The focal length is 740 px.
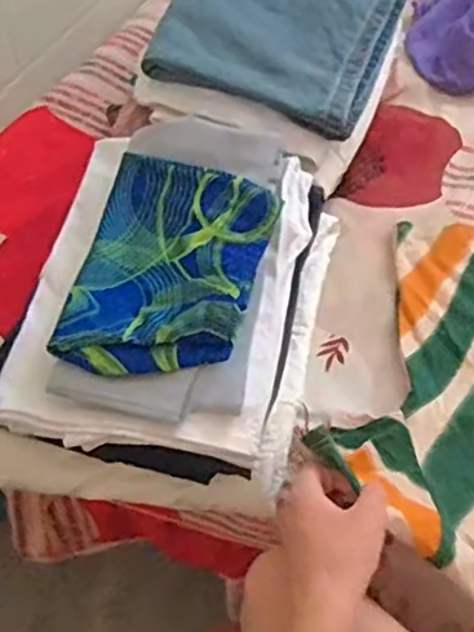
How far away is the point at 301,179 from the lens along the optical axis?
30.24 inches

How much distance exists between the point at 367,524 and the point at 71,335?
0.290 metres

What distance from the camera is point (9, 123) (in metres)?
0.993

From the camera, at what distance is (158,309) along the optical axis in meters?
0.649

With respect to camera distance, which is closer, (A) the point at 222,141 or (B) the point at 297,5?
(A) the point at 222,141

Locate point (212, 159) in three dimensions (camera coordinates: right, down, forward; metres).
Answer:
(-0.024, -0.156, 0.738)

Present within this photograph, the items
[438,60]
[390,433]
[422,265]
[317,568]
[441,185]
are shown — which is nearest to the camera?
[317,568]

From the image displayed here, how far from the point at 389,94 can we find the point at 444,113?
0.280 feet

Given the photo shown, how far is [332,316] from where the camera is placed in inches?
32.52

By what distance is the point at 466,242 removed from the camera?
0.853 meters

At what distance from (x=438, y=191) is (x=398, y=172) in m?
0.058

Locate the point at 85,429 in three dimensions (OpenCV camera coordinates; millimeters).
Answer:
(-128, 97, 634)

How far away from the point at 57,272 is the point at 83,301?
0.081 meters

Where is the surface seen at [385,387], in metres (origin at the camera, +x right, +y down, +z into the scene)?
(0.148, 0.070, 0.725)

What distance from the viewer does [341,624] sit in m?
0.481

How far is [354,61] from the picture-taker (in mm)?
840

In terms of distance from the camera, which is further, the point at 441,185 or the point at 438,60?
the point at 438,60

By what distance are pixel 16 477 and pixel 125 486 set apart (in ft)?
0.339

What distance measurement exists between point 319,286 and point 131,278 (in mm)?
229

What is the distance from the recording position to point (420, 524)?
591 mm

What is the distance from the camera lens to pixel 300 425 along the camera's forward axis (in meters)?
0.726

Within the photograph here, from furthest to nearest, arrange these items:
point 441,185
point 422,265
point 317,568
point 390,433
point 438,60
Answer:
point 438,60 → point 441,185 → point 422,265 → point 390,433 → point 317,568
